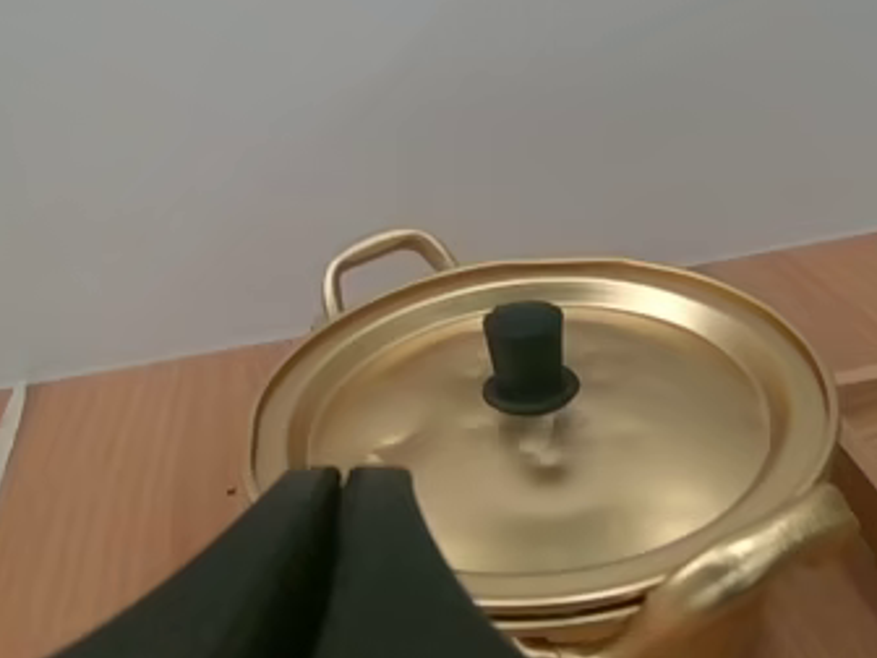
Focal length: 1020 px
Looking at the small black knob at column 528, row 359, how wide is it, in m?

0.020 m

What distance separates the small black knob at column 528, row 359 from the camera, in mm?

281 mm

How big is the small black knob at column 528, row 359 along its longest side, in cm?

3.2 cm

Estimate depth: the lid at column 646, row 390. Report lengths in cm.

29.1 cm

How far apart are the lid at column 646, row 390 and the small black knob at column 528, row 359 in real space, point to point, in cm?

3.7 cm

